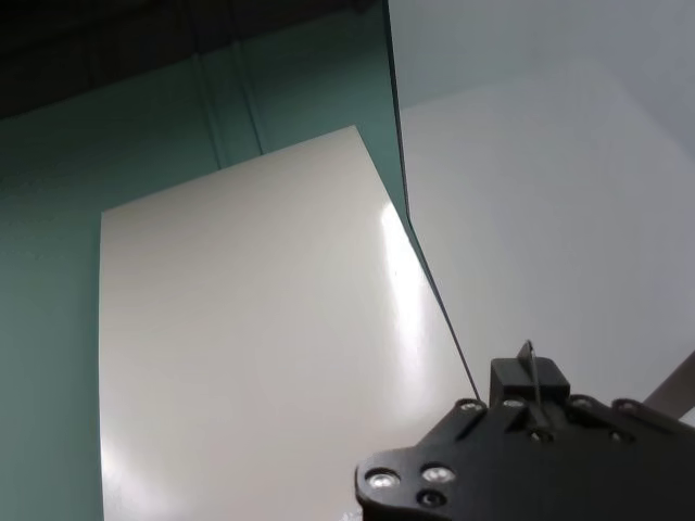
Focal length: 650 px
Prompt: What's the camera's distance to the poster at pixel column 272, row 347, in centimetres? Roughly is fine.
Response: 171

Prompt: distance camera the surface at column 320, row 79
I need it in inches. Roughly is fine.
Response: 96

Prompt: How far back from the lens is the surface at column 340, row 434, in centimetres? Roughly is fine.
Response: 151

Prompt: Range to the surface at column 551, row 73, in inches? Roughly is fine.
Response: 20

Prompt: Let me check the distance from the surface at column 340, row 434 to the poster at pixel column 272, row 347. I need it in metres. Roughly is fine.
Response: 0.32

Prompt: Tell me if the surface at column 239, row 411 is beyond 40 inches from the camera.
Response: yep

